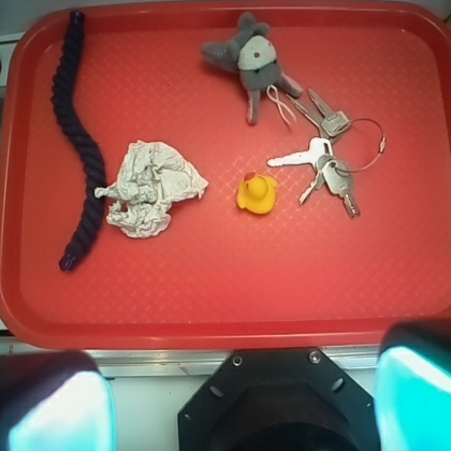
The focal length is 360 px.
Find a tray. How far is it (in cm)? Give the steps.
Pixel: (244, 313)
Opposite edges: (232, 0), (244, 347)
Size in pixels = sqrt((244 - 232)^2 + (347 - 0)^2) = 347 px
Physical size ≈ 29.0 cm
Distance = focal length * physical size / size in pixels = 360 * 29.0 / 347 = 30.1 cm
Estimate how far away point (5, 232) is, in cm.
27.5
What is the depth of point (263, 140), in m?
0.29
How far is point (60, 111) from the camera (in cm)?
28.7
